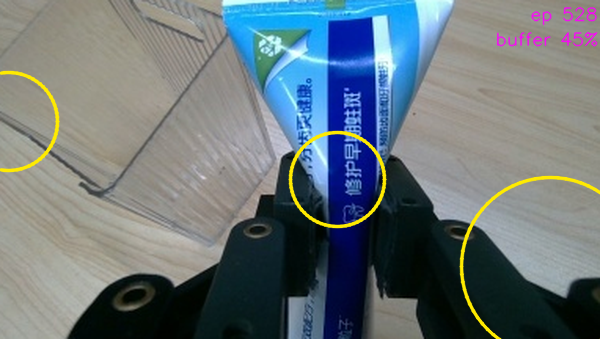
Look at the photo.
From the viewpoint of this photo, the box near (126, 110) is two hundred forty-three millimetres away.
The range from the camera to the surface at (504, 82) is two hundred forty-four millimetres.
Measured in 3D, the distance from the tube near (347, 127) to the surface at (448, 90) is one hundred ninety-seven millimetres.
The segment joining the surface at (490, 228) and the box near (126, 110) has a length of two hundred fifty-three millimetres.
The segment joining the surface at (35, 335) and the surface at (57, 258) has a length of forty-eight millimetres.
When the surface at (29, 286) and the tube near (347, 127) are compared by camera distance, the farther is the surface at (29, 286).
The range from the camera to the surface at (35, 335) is two hundred eighteen millimetres.
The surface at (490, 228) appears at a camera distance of two hundred one millimetres.
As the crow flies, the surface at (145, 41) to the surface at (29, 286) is one hundred eighty-two millimetres.
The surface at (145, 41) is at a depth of two hundred fifteen millimetres.
